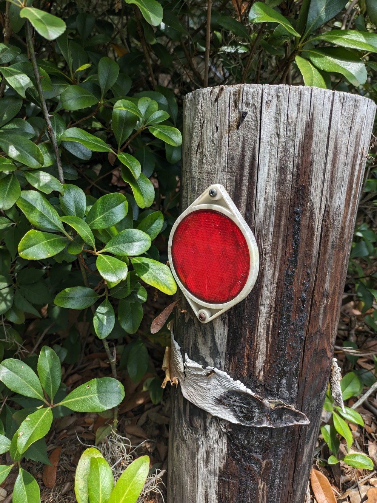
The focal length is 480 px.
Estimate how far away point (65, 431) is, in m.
0.634
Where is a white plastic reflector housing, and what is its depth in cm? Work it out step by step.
Position in the image: (213, 254)
Endpoints: (211, 185), (215, 317)
Size in pixels = √((215 − 211)² + (317 − 185)²) = 132 px
Physical size ≈ 11.3 cm
Depth = focal length × physical size ÷ size in pixels = 480 × 11.3 ÷ 132 = 41.1 cm
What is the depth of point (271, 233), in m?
0.403
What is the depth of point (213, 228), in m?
0.412
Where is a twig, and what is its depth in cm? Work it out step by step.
Position in the image: (43, 101)
Endpoints: (26, 19), (62, 182)
Size in pixels = √((62 − 26)² + (182 − 19)²) = 167 px
Physical size ≈ 14.7 cm
Depth = focal length × physical size ÷ size in pixels = 480 × 14.7 ÷ 167 = 42.3 cm
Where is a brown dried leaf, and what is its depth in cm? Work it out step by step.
Position in the image: (51, 469)
Endpoints: (46, 487), (59, 445)
Size in pixels = √((59 − 46)² + (487 − 445)²) = 44 px
Physical size ≈ 5.2 cm
Depth = focal length × physical size ÷ size in pixels = 480 × 5.2 ÷ 44 = 56.7 cm
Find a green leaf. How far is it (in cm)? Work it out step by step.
Position in the image: (95, 396)
Endpoints: (59, 404), (124, 388)
Size in pixels = √((124 − 59)² + (404 − 388)²) = 67 px
Physical size ≈ 6.0 cm
Depth = focal length × physical size ÷ size in pixels = 480 × 6.0 ÷ 67 = 43.0 cm
